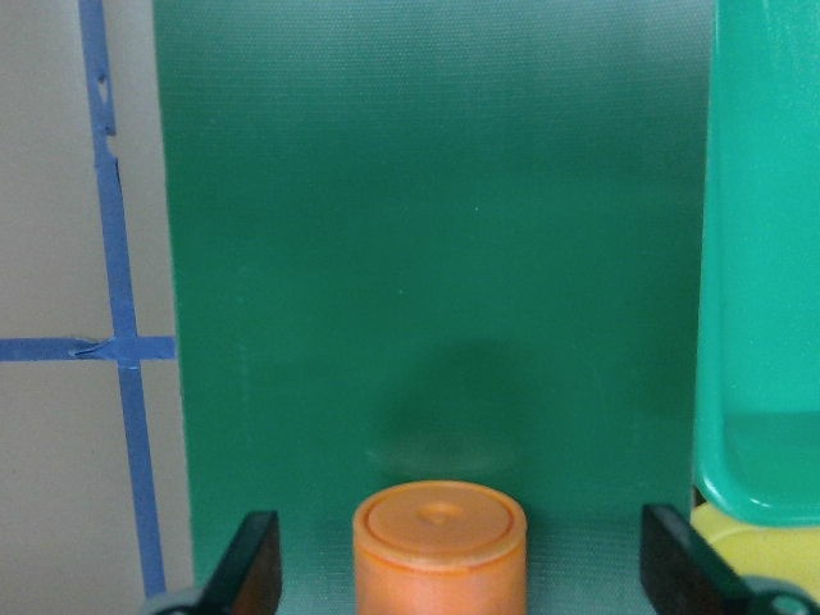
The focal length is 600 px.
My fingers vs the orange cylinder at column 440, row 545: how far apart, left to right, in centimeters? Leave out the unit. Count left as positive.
0.5
